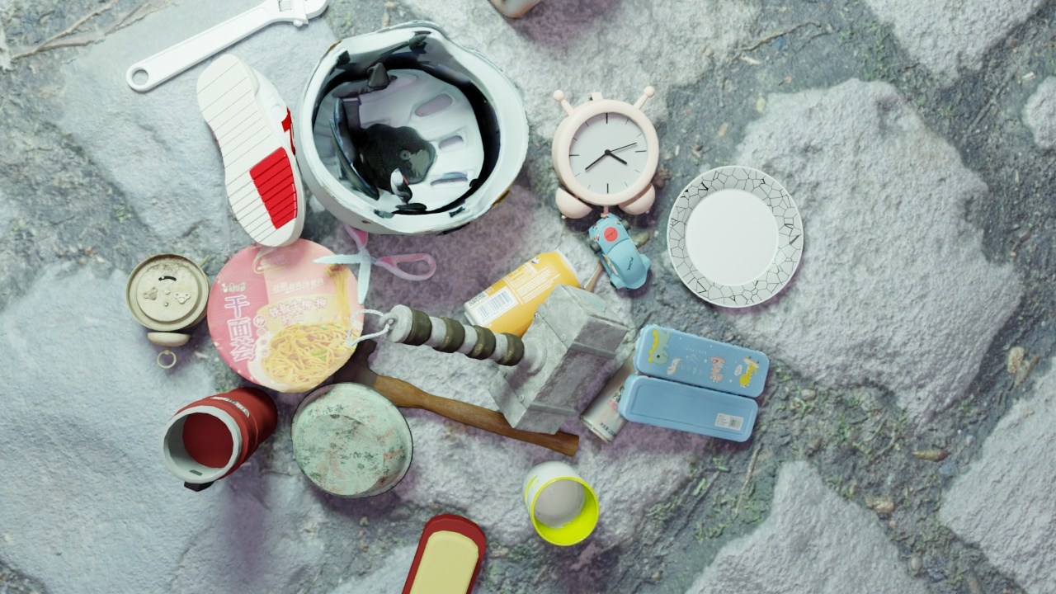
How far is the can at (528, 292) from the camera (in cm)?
95.3
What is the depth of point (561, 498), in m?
0.90
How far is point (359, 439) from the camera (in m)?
0.90
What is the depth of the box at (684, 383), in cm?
97.4
